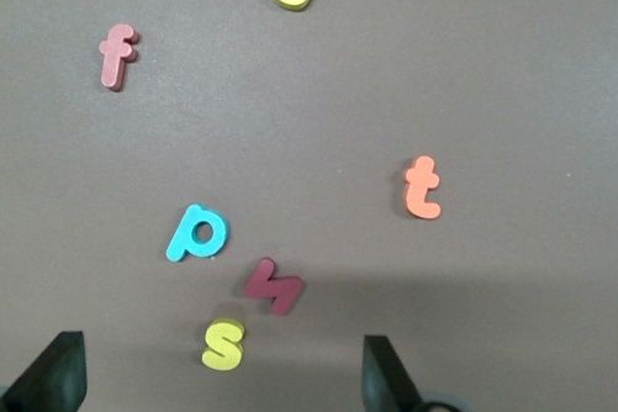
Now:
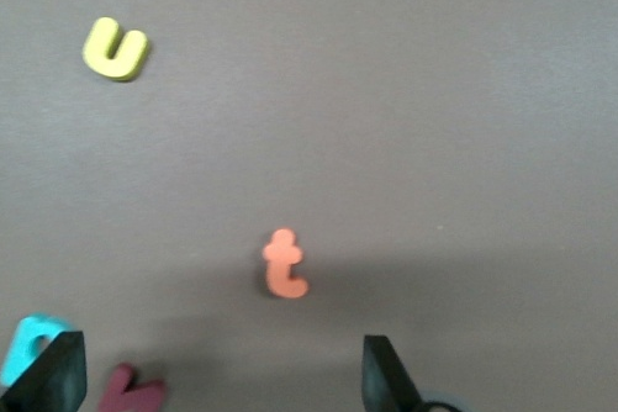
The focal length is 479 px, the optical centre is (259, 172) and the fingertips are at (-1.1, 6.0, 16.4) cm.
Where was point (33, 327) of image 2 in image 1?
[197, 214]
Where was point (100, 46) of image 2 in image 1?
out of view
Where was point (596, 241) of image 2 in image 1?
out of view
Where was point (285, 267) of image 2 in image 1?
[423, 190]
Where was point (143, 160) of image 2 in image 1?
[305, 83]
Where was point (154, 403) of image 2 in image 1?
[291, 295]
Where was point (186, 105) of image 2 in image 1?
[348, 37]
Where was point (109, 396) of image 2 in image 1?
[253, 282]
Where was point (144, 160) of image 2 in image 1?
[306, 83]
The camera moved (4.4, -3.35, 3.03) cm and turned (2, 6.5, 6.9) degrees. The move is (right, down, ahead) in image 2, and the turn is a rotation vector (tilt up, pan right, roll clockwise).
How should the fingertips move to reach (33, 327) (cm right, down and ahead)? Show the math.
Match in image 1: (197, 214)
Lens distortion: small
With the camera's turn undone = (197, 214) rotated by (-2, -6.5, -6.9) degrees = (147, 243)
Parallax in x = 147 - 33 = 114 px
Pixels from centre = 147 - 259 = -112 px
Depth = (focal length * move right - pixels from centre * move ahead) / parallax = (479 * 4.4 - (-112) * 3.03) / 114 = (2107.6 - (-339.36)) / 114 = 2446.96 / 114 = 21.5 cm
Right of the camera = (x - centre x) * depth / focal length = (33 - 259) * 21.5 / 479 = -10.1 cm
Down from the camera = (y - centre y) * depth / focal length = (327 - 172) * 21.5 / 479 = 7.0 cm
Offset = (right, down, depth) - fingertips = (-10.1, 7.0, 21.5) - (-1.1, 6.0, 16.4) = (-9.0, 1.0, 5.1) cm
Between the fingers? no
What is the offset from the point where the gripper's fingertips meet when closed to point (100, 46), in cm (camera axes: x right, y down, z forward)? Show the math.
Match in image 1: out of view, so can't triangulate
Depth by eye ~ 21.4 cm
Right of the camera = (x - centre x) * depth / focal length = (100 - 259) * 21.4 / 479 = -7.1 cm
Down from the camera = (y - centre y) * depth / focal length = (46 - 172) * 21.4 / 479 = -5.6 cm
Offset = (right, down, depth) - fingertips = (-7.1, -5.6, 21.4) - (-1.1, 6.0, 16.4) = (-6.0, -11.6, 5.0) cm
Between the fingers? no
